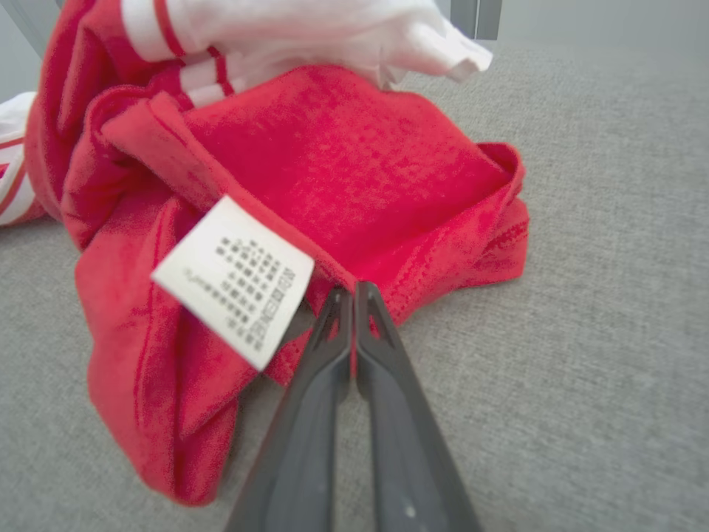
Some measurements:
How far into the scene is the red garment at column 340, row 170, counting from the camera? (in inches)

about 4.7 inches

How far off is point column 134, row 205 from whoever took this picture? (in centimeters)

about 11.5 centimeters

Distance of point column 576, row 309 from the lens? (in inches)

about 4.9 inches

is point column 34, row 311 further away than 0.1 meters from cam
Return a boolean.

true

